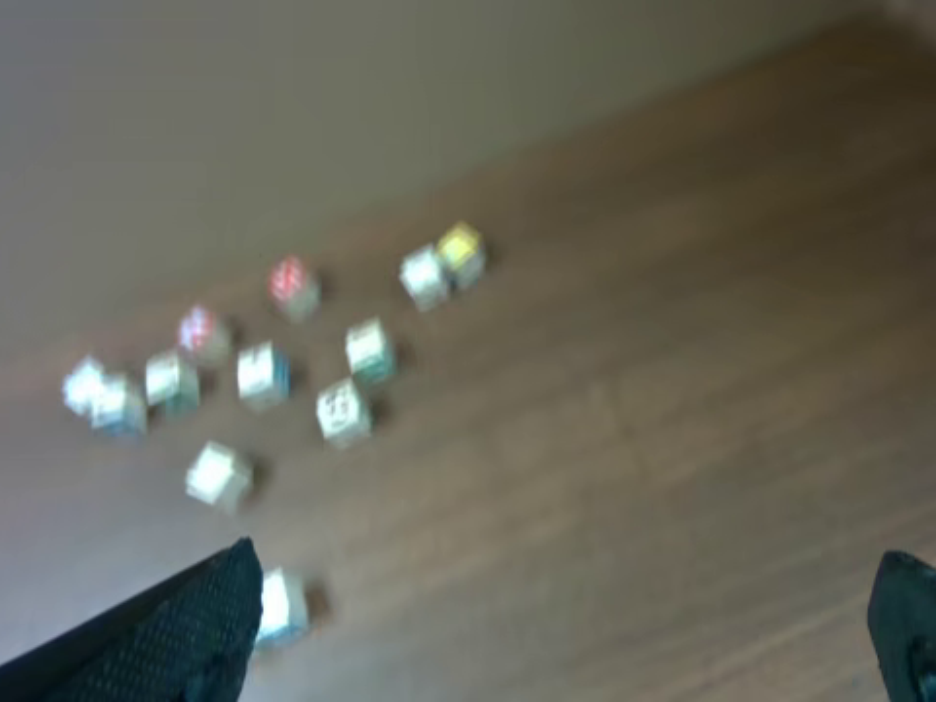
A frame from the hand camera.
The estimated width of the bee cube at pixel (x=344, y=416) is 1.5 in.
Looking through the camera, the bee cube at pixel (x=344, y=416) is about 19.7 in away.
The length of the cat-picture cube at pixel (x=170, y=371) is about 2.2 in.
